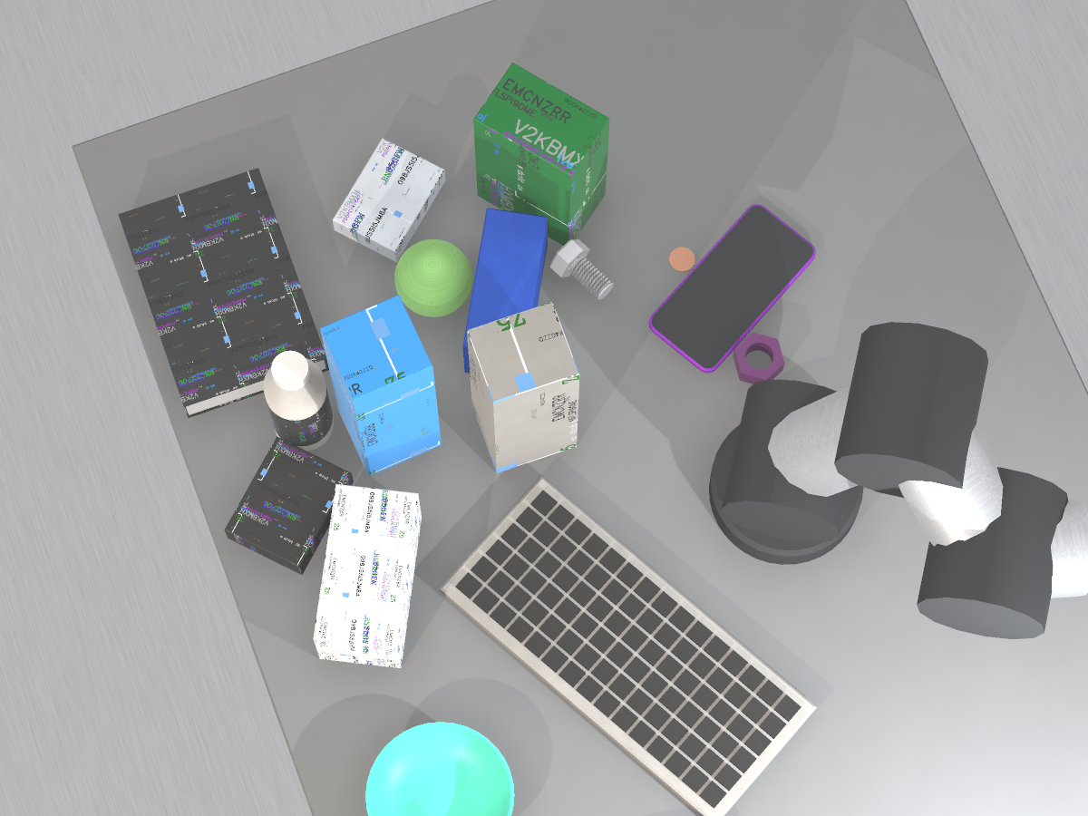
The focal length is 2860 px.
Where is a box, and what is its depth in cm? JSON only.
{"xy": [287, 506], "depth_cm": 239.3}
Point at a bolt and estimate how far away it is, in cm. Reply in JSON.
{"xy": [580, 268], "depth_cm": 246.3}
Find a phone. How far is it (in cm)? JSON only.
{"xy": [732, 288], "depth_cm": 247.4}
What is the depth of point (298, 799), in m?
3.067
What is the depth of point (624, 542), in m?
2.412
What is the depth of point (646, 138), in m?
2.526
